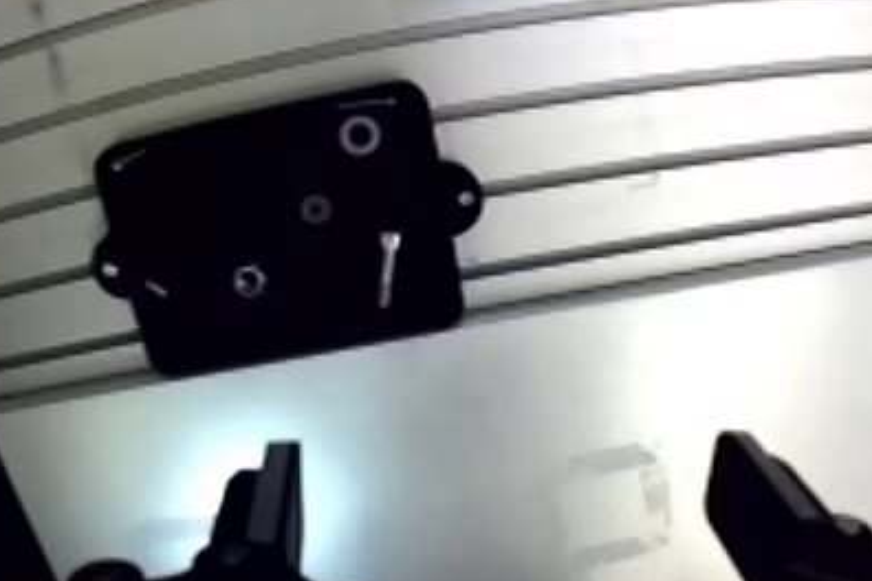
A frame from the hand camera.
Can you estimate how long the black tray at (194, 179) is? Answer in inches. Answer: 9.6 inches
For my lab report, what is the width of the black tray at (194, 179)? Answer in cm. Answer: 15.2 centimetres
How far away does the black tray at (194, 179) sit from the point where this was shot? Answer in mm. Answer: 488 millimetres
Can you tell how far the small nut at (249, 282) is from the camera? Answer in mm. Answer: 513 millimetres
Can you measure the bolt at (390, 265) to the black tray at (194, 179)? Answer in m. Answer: 0.128 metres
